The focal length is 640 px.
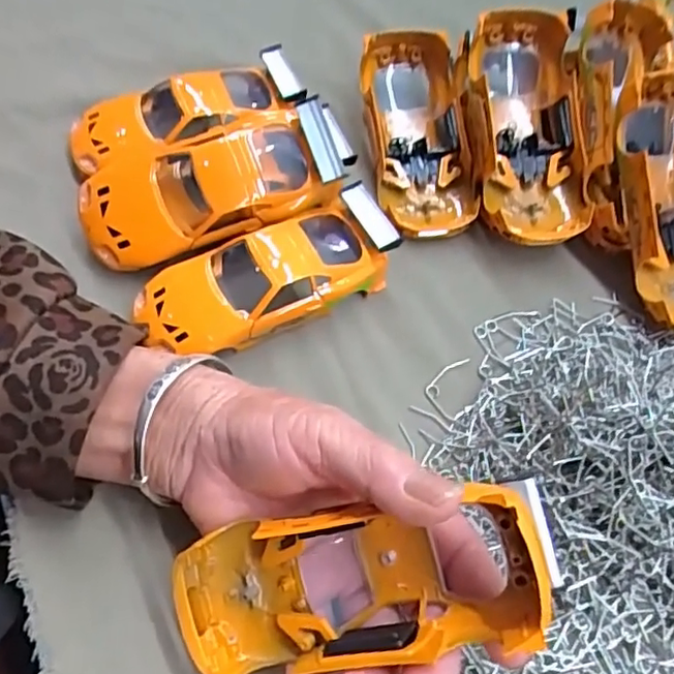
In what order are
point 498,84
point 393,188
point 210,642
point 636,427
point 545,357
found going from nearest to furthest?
point 210,642
point 636,427
point 545,357
point 393,188
point 498,84

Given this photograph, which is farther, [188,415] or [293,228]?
[293,228]

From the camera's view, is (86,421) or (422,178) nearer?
(86,421)

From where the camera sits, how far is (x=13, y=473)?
25.2 centimetres

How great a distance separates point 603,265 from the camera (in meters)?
0.359

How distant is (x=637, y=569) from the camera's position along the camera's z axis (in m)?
0.267

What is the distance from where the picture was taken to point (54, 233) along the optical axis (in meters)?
0.354

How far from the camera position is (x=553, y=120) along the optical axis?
0.364 m

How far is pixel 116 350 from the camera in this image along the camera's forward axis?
0.259 m

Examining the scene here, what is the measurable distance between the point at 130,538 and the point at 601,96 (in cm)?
31.8

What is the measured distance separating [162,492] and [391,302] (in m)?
0.155

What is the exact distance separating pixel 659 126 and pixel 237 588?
1.050 feet

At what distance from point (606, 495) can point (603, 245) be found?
15.0 cm

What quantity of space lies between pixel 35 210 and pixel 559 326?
0.960 feet

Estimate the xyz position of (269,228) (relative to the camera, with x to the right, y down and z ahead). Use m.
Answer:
(-0.035, -0.055, 0.331)

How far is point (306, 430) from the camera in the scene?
0.218 metres

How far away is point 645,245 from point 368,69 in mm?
197

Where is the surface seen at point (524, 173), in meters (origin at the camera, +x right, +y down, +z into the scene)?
(0.104, -0.091, 0.357)

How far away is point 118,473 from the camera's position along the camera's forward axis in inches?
10.38

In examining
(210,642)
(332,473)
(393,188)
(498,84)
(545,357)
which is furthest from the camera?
(498,84)

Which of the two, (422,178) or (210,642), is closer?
(210,642)

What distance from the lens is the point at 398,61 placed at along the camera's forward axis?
40.0 centimetres

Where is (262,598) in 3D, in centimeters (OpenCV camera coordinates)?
(-2.9, 10.0, 24.6)
